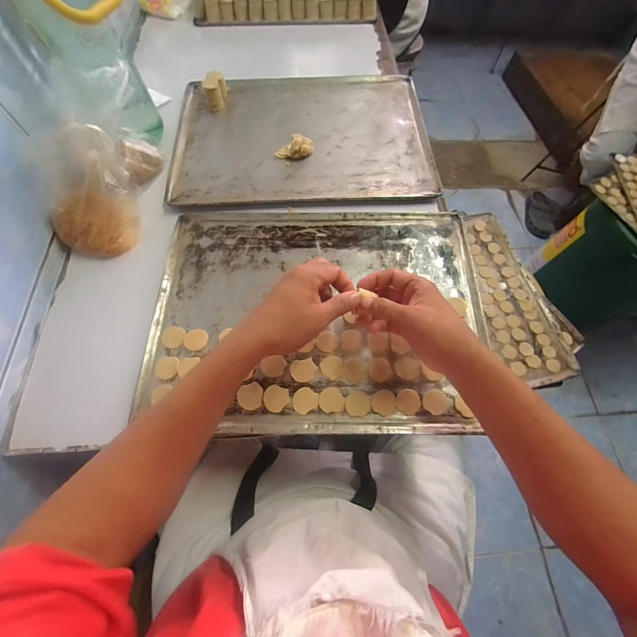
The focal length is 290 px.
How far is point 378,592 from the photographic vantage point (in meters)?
0.228

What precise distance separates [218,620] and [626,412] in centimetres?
165.9

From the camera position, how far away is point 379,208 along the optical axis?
47.0 centimetres

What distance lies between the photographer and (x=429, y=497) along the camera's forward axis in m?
0.500

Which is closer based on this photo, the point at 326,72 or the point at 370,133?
the point at 370,133

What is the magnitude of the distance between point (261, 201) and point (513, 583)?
55.53 inches

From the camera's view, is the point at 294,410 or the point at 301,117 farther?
the point at 301,117

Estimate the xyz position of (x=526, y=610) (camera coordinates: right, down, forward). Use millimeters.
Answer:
(683, 959, 958)

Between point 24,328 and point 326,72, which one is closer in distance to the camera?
point 24,328

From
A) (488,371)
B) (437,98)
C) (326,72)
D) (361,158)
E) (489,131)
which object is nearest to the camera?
(488,371)

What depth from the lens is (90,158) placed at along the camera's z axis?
1.348 ft

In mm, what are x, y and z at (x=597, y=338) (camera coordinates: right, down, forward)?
(1206, 85, 1258)

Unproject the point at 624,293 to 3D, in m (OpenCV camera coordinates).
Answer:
(1.269, -0.103, 1.206)

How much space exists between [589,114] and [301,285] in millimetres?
2125

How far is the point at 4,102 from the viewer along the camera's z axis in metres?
0.375

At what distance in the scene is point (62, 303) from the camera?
1.402ft

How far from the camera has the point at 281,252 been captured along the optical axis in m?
0.451

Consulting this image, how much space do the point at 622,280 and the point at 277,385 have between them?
5.018ft

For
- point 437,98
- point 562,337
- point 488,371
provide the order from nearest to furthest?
point 488,371
point 562,337
point 437,98

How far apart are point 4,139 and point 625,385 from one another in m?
1.963

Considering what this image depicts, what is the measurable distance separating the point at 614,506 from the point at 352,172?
52.8cm

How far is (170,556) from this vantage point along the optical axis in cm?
40.5

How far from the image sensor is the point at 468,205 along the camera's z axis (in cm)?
158.2
